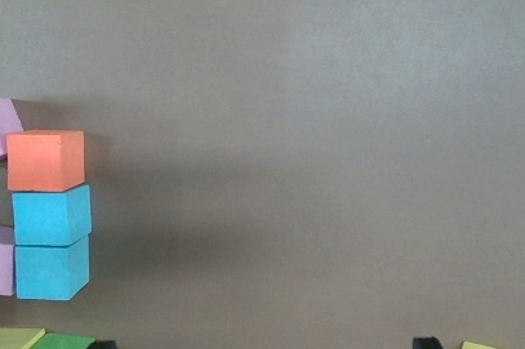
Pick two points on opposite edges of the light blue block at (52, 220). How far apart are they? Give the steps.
Actual size: about 5.9 cm
Edges: (50, 194), (55, 247)
Size in pixels = sqrt((55 - 50)^2 + (247 - 194)^2) = 53 px
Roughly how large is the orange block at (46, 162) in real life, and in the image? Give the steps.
Actual size: about 6.6 cm
Edges: (46, 130), (46, 191)
Size in pixels = 191 - 130 = 61 px
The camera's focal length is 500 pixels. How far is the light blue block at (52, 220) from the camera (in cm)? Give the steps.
Distance from the camera = focal length * actual size / size in pixels = 500 * 5.9 / 53 = 55.7 cm
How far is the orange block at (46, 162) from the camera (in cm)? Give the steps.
Distance from the camera = focal length * actual size / size in pixels = 500 * 6.6 / 61 = 54.1 cm
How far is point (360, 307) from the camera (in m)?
0.616
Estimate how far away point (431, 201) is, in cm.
59.7
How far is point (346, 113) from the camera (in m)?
0.584
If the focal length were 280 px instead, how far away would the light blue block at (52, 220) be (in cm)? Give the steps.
Distance from the camera = focal length * actual size / size in pixels = 280 * 5.9 / 53 = 31.2 cm
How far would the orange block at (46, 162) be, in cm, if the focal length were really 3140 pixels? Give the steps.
Distance from the camera = focal length * actual size / size in pixels = 3140 * 6.6 / 61 = 339.7 cm
